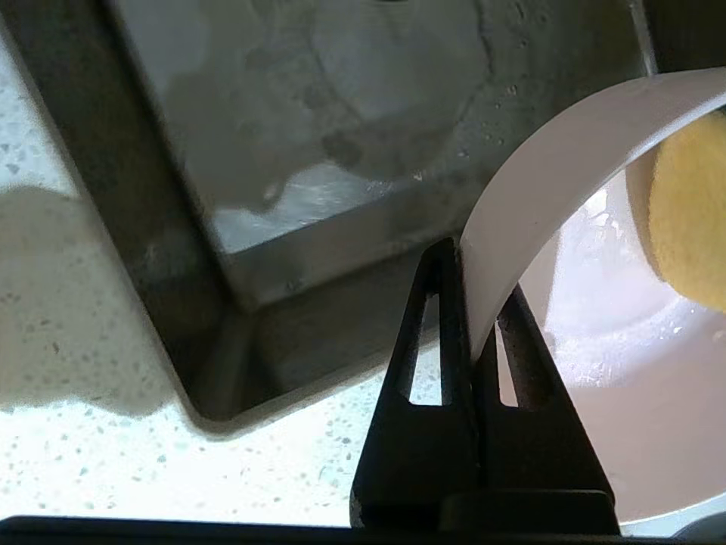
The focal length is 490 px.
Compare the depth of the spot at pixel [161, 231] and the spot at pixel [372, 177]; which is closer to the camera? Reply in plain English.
The spot at pixel [161, 231] is nearer.
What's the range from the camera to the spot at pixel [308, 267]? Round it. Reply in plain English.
It's 18 in away.
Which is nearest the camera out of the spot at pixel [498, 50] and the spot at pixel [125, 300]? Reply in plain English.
The spot at pixel [125, 300], by the look of it.
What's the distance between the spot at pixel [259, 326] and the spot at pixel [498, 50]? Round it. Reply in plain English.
Approximately 13 in.
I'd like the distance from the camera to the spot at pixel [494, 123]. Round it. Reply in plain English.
About 18 in from the camera.
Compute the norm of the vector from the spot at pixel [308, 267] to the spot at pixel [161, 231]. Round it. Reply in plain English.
Close to 6 in.
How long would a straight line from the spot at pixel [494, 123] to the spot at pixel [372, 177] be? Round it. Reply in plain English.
About 5 in, straight-line.
